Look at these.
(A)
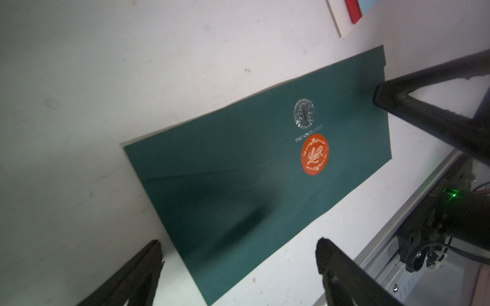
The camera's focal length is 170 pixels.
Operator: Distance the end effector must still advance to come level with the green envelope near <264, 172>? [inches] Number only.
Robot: 1.4
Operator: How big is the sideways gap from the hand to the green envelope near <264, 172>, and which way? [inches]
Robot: right by 0.6
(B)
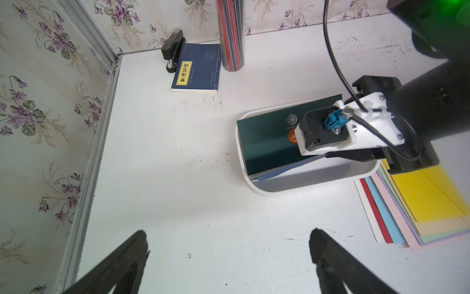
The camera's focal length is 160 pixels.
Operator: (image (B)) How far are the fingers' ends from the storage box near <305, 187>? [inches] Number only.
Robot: 9.7
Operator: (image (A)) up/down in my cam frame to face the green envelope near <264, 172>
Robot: up
